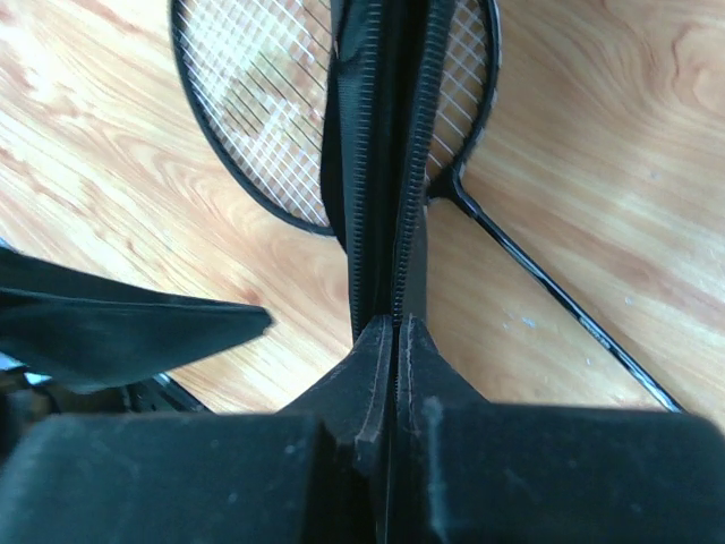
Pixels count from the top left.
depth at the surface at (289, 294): 348 mm
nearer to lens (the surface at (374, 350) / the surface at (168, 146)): The surface at (374, 350)
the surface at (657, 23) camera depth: 214 mm
